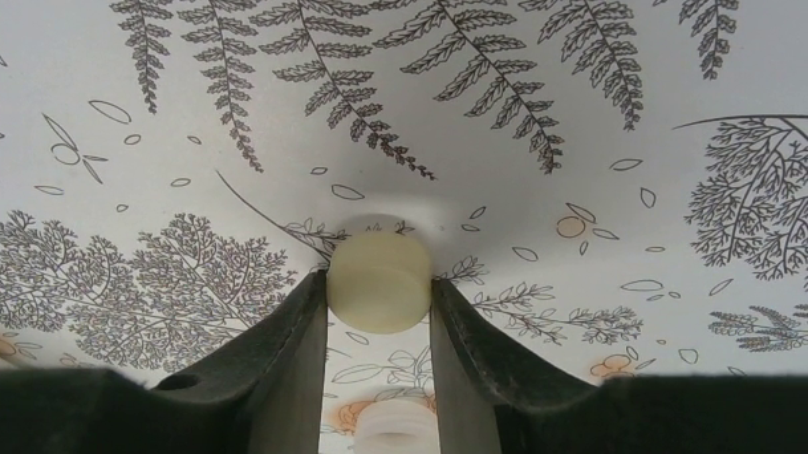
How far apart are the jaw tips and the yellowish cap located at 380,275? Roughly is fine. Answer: 14 millimeters.
